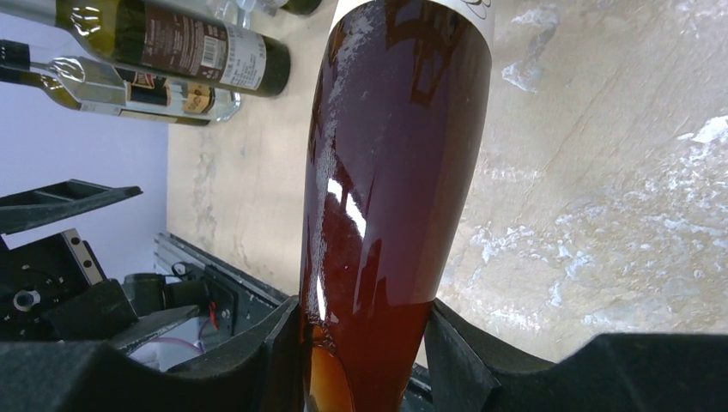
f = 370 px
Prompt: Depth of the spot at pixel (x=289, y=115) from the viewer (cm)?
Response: 46.8 cm

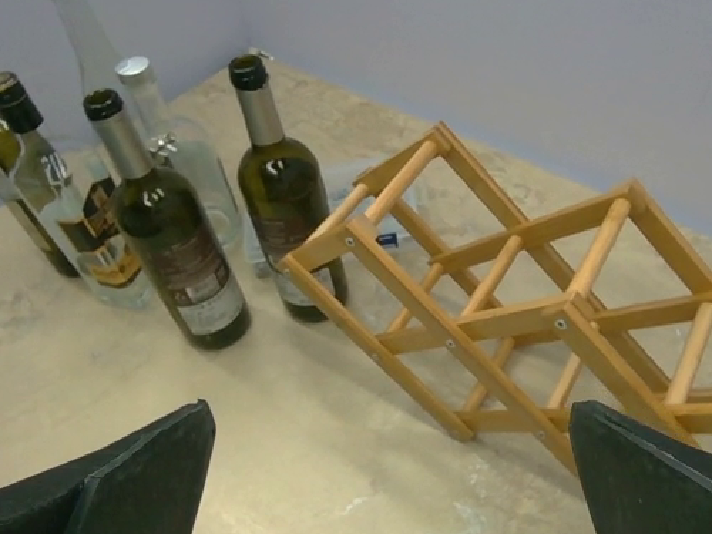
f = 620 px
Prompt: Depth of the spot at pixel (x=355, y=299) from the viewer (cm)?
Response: 68.6 cm

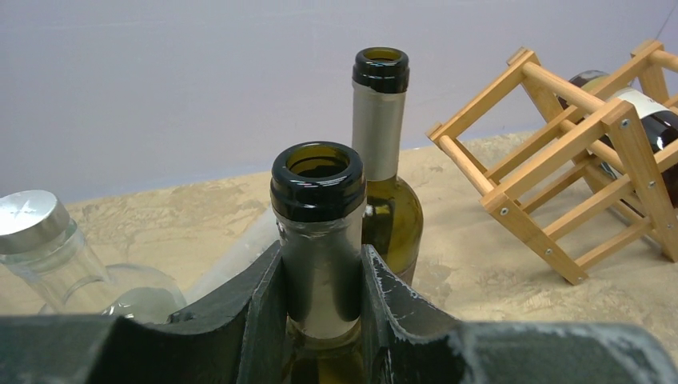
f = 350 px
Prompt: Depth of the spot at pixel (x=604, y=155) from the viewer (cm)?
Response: 34.3 cm

